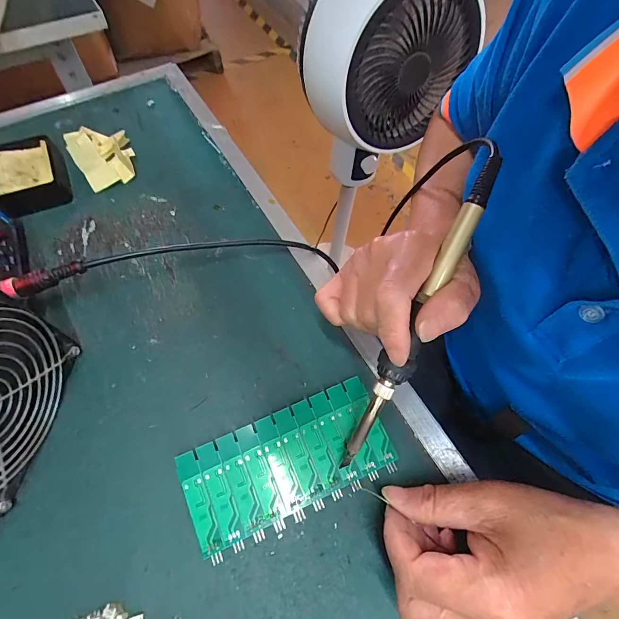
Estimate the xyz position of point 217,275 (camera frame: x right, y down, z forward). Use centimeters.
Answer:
(-8.2, -3.0, 32.3)

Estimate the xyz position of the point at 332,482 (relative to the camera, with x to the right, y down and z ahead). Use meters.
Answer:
(0.016, 0.116, 0.246)

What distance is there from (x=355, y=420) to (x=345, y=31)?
550mm

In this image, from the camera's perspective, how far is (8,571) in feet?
0.726

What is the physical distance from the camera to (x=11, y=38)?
18.55 inches

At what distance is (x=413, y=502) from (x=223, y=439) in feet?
0.420

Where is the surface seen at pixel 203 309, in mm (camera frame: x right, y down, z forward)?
(-89, 0, 307)

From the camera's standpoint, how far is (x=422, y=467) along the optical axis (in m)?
0.258

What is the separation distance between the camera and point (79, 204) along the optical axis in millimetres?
344

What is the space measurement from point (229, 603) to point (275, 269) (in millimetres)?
237

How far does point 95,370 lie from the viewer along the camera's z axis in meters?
0.278

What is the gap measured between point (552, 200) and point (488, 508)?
0.614 ft

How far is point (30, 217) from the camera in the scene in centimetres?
33.6

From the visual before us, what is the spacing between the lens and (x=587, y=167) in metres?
0.182

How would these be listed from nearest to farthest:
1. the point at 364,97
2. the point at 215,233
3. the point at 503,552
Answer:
the point at 503,552, the point at 215,233, the point at 364,97

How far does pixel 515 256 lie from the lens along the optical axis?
0.259 metres

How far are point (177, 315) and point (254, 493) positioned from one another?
0.151m

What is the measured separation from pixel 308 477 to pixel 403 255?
0.521ft

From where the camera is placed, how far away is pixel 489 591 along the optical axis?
16.8 centimetres

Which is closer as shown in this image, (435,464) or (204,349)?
(435,464)

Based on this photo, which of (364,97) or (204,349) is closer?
(204,349)

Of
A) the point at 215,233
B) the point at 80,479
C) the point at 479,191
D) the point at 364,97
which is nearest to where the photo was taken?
the point at 479,191
